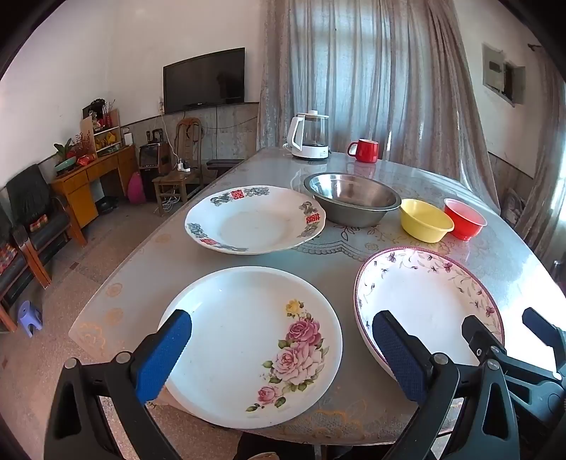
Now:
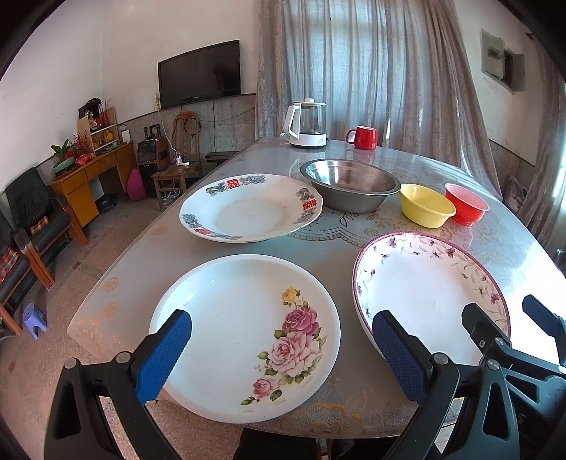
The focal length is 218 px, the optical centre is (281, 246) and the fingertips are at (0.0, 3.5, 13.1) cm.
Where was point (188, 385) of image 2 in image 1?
[193, 391]
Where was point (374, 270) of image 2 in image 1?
[374, 284]
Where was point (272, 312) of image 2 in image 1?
[276, 323]
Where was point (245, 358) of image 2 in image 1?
[250, 367]
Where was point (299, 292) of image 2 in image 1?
[302, 304]
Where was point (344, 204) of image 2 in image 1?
[345, 218]
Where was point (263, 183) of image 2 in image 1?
[267, 195]
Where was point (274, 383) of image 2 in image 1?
[278, 390]
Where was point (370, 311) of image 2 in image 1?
[370, 323]
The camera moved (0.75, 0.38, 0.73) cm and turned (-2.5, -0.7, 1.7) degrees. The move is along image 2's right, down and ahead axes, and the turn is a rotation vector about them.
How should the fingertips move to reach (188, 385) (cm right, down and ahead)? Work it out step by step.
In image 1: (193, 391)
Lens distortion: too large to triangulate
Estimated depth ≈ 12.6 cm
Right of the camera ≈ -6.9 cm
Down from the camera ≈ 10.3 cm
Offset = (right, down, depth) - fingertips = (-6.9, 10.3, 12.6) - (0.0, 3.5, 13.1) = (-6.9, 6.8, -0.5) cm
Would closing now pinch that exact spot? no
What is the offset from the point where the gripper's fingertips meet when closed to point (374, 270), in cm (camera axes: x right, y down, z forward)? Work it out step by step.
In image 1: (374, 284)
Lens distortion: small
Without the rotation = (374, 284) rotated by (2.5, 0.7, -1.7) degrees = (378, 272)
Parallax in x = 378 - 374 = 4 px, too small to triangulate
Estimated depth ≈ 22.1 cm
Right of the camera ≈ 10.2 cm
Down from the camera ≈ 2.6 cm
Offset = (right, down, depth) - fingertips = (10.2, 2.6, 22.1) - (0.0, 3.5, 13.1) = (10.2, -0.9, 9.0) cm
Would closing now pinch that exact spot? no
